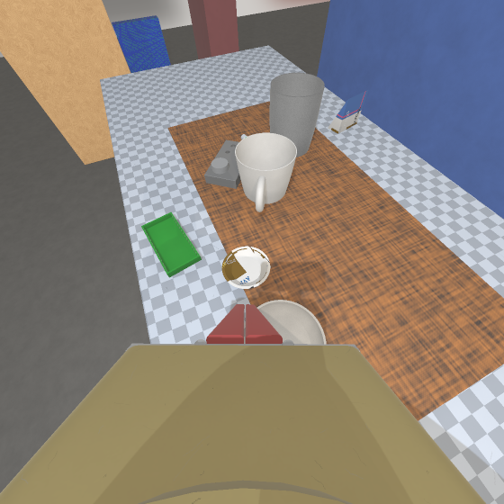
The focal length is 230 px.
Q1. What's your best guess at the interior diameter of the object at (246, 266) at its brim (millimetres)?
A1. 55

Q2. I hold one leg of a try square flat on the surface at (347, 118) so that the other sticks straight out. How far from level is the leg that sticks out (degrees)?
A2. 1

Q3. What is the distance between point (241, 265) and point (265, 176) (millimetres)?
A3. 123

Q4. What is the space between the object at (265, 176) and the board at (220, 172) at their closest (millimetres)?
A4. 8

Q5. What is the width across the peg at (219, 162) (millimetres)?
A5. 27

